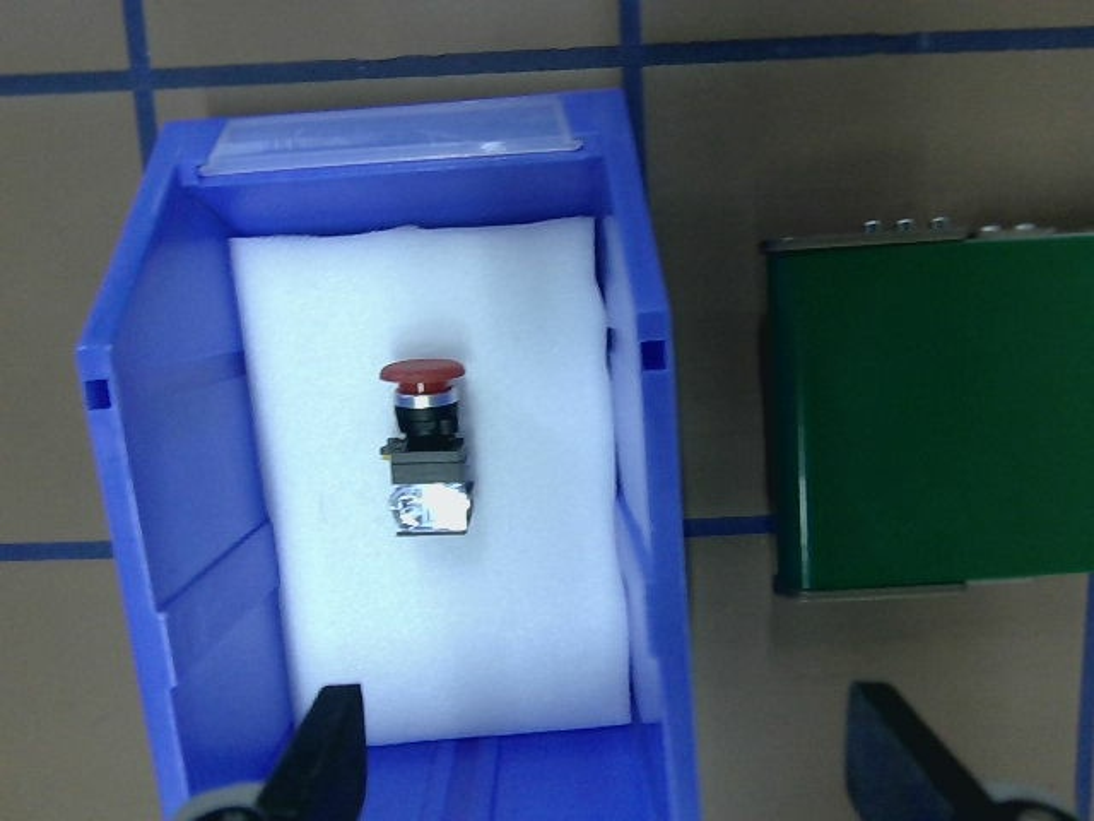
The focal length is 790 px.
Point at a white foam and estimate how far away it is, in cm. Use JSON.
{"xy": [488, 631], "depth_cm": 39.2}
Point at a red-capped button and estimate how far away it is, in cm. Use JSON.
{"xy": [419, 377], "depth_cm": 34.2}
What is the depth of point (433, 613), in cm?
39.1
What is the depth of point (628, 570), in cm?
35.7
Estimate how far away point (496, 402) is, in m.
0.38
